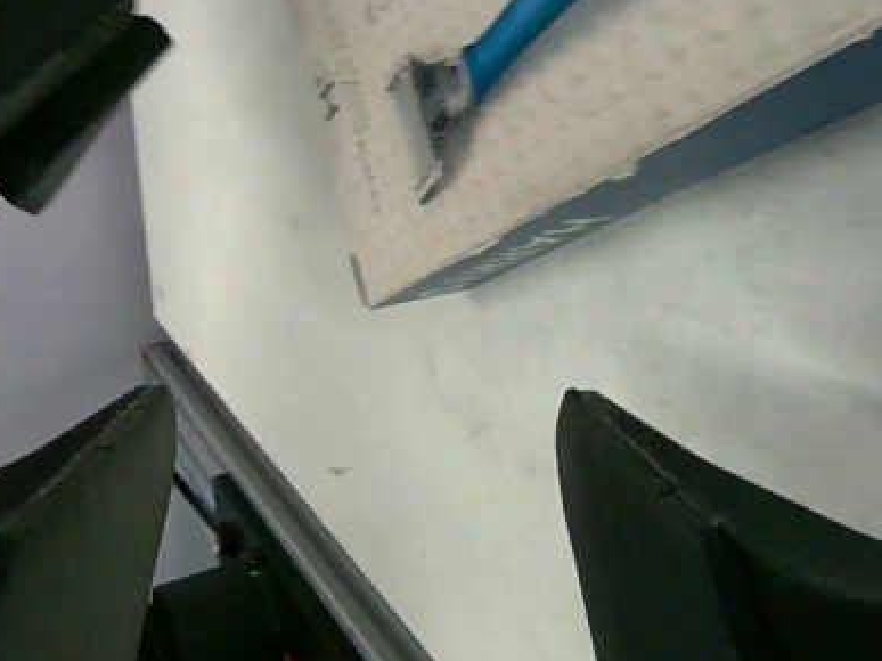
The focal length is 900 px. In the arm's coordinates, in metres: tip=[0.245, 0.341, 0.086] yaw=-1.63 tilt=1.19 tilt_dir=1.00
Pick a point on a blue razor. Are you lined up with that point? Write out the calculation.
Blue razor: at (434, 92)
Going straight down, the gripper lands at: (706, 313)
Error right in the picture ≈ -0.050 m
Error up in the picture ≈ 0.037 m
Picture right, in the arm's axes = (cos(yaw), sin(yaw)) = (cos(-1.63), sin(-1.63)) = (-0.059, -0.998)
Picture up, in the arm's axes = (-sin(yaw), cos(yaw)) = (0.998, -0.059)
Move = error right × picture right + error up × picture up = -0.050 × (-0.059, -0.998) + 0.037 × (0.998, -0.059) = (0.040, 0.048) m
Target = tip + move = (0.245, 0.341) + (0.040, 0.048) = (0.285, 0.389) m
Distance to move = √(0.040² + 0.048²) = 0.062 m
Lined up (within 0.02 m)? 0.062 ≥ 0.02, so no
